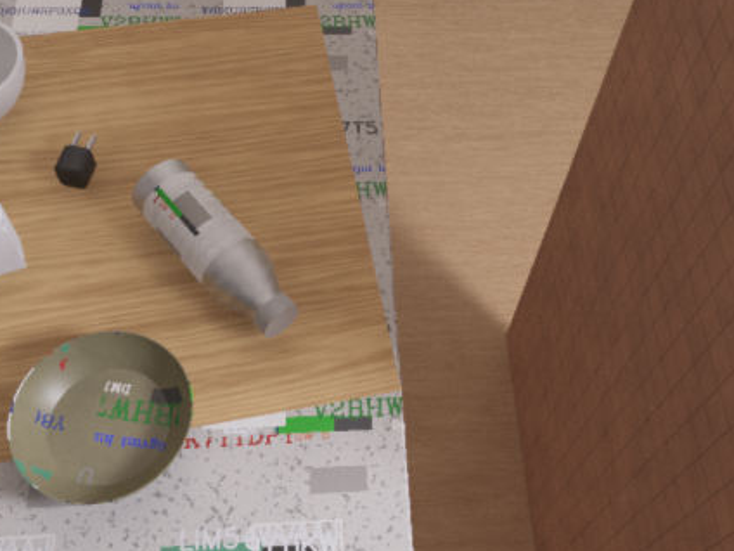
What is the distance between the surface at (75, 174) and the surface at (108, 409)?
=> 186 mm
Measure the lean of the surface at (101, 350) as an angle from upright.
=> 40°
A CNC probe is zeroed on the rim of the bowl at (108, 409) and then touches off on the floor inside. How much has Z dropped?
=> 23 mm
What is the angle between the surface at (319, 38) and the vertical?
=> 89°
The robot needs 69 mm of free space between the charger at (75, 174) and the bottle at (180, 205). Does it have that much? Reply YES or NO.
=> NO
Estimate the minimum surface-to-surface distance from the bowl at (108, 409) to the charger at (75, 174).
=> 137 mm
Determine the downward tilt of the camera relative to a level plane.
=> 62°
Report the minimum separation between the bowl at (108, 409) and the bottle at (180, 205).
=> 49 mm
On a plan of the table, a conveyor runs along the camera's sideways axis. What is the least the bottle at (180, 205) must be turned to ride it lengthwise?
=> 49°
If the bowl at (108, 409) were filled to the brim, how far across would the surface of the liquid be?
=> 114 mm
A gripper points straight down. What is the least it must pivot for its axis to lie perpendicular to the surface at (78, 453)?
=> 0°
